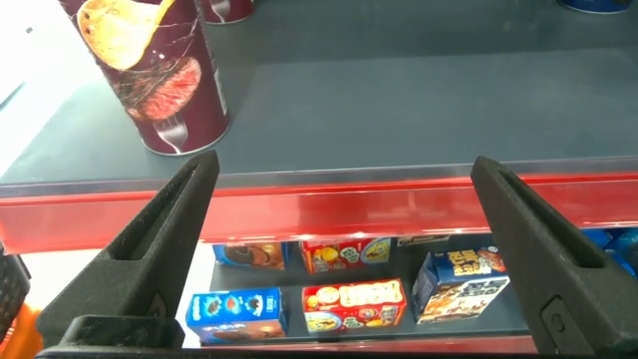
Can you tell how much farther the camera is from the spot at pixel <258, 203> than from the spot at pixel <171, 212>?
=> 119 millimetres
What's the spatial distance between the spot at pixel <171, 212> and the spot at pixel <586, 204>?
=> 250 millimetres
Which is at a greater distance from the camera, the spot at pixel <269, 77> or the spot at pixel <579, 127>?
=> The spot at pixel <269, 77>
In this picture, how far from the camera is the spot at pixel <605, 86>?
=> 261 millimetres
